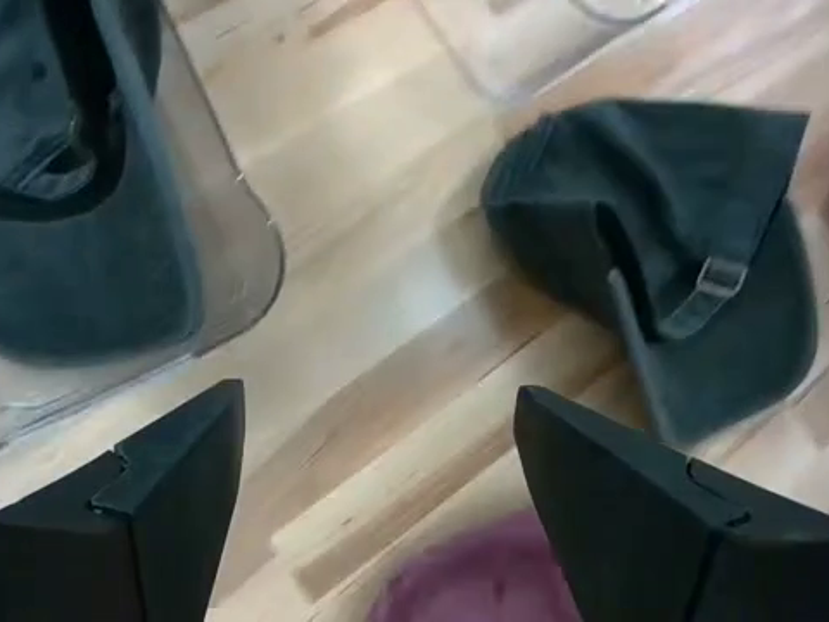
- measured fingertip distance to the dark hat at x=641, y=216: 255 millimeters
